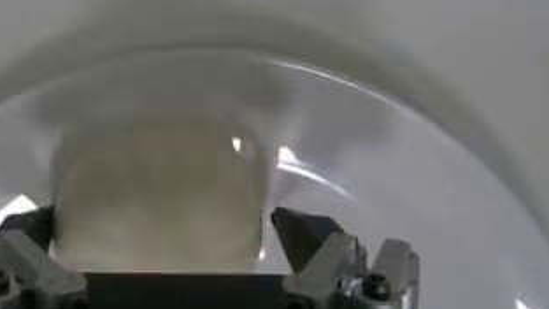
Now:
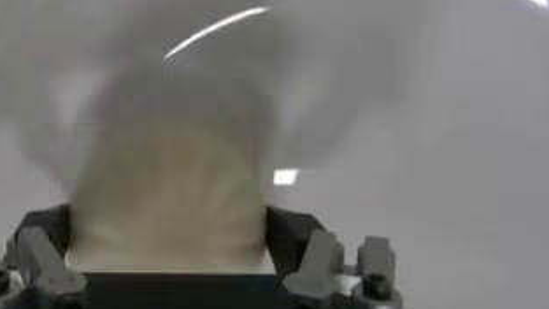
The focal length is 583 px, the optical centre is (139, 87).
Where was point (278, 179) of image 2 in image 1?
out of view
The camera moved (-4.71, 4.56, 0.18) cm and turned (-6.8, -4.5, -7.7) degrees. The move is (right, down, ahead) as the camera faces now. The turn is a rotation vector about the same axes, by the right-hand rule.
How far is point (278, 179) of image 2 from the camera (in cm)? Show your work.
Match in image 1: out of view, so can't triangulate
Depth by eye ≈ 25.0 cm
